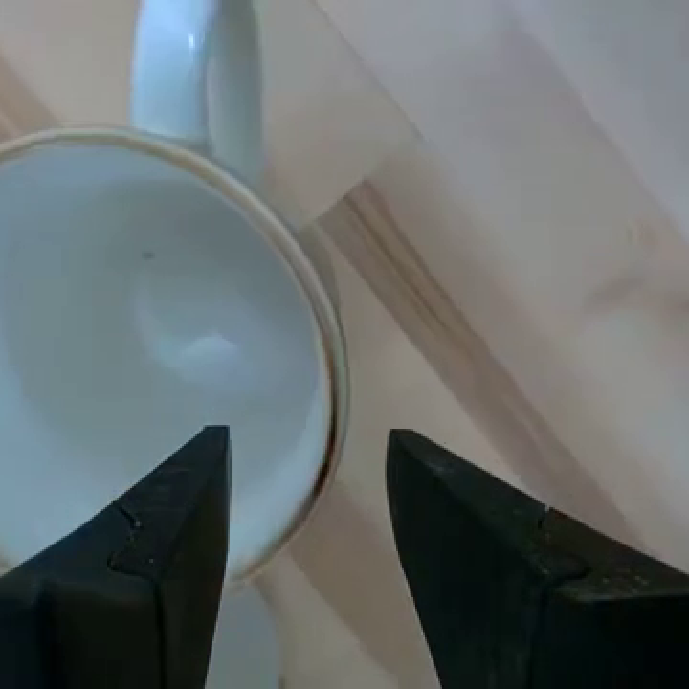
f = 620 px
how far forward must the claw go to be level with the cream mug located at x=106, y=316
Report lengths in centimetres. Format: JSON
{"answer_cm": 8.3}
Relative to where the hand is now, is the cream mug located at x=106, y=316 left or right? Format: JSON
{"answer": "left"}
